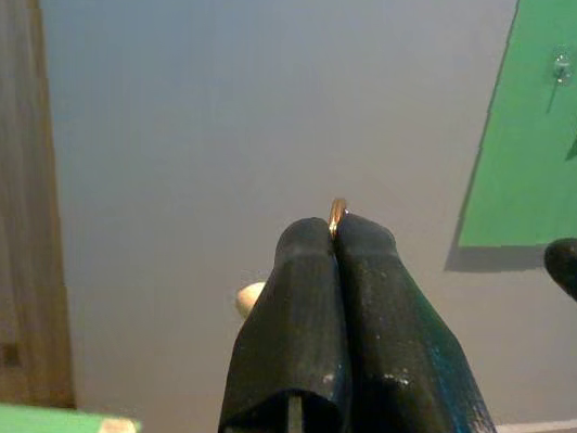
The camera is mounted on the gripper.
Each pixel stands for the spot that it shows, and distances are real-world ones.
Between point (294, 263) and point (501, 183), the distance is 26.4 inches.
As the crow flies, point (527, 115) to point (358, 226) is 24.7 inches.
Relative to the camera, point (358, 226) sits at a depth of 3.5 inches.
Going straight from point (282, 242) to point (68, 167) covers 20.8 inches.
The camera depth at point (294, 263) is 2.9 inches.
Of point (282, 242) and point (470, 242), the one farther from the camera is point (470, 242).
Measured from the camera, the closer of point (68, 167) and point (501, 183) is point (68, 167).
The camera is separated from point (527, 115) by 23.9 inches.
